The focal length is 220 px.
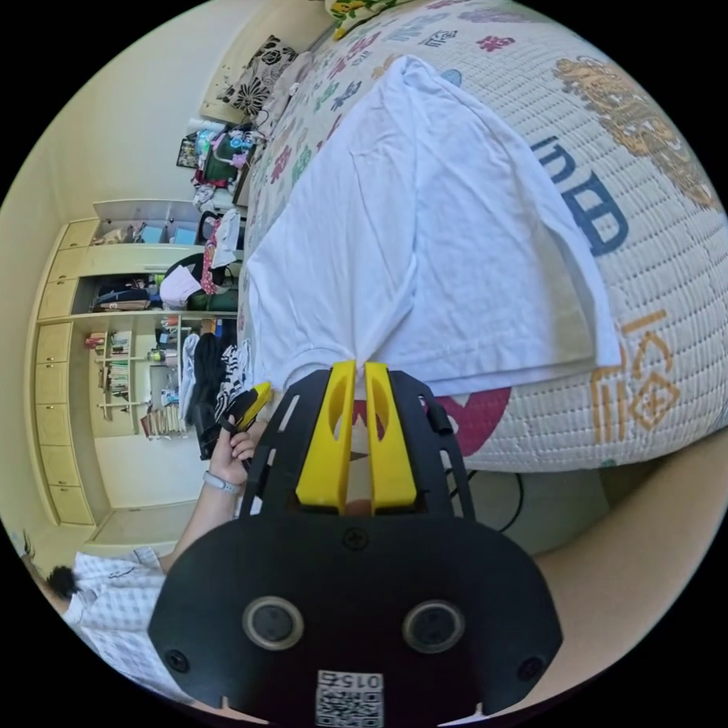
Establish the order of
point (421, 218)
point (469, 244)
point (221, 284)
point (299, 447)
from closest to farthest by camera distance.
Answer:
point (299, 447), point (469, 244), point (421, 218), point (221, 284)

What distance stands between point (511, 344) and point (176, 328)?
282.1 cm

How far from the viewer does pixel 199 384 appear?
0.53 m

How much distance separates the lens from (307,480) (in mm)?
62

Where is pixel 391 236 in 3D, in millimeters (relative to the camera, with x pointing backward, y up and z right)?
(-174, 111, 24)

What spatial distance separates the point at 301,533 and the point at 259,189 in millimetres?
1148

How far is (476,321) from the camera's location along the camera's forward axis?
5.12 inches

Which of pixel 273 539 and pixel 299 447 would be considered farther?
pixel 299 447

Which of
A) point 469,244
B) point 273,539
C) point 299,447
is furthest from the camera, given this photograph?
point 469,244

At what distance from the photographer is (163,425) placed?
1607 mm

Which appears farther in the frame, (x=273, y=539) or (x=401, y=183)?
(x=401, y=183)

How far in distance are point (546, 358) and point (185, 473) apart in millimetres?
3226

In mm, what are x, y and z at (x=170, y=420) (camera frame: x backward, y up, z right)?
(-1659, -560, -1942)

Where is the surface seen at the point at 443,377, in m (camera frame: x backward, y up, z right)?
(-0.150, -0.009, 0.056)

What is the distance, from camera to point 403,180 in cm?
15.6

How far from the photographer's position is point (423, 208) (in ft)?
0.49

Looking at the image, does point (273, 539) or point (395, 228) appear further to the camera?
point (395, 228)

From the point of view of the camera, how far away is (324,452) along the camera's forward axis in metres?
0.07

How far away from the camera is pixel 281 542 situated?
0.04m

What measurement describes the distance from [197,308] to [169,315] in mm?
329

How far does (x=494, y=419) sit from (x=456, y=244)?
0.395ft

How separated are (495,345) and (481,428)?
0.06m

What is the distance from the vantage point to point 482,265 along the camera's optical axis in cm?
12.2
